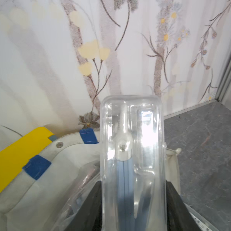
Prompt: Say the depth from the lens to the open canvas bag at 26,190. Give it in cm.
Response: Depth: 24.4 centimetres.

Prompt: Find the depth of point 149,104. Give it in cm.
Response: It's 9.9 centimetres away.

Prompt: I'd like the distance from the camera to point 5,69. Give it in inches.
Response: About 14.1 inches.

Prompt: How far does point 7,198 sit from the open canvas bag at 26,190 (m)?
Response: Around 0.026 metres, point to point.

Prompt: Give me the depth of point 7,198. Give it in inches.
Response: Estimated at 8.7 inches.

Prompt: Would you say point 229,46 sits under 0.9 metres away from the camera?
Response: yes

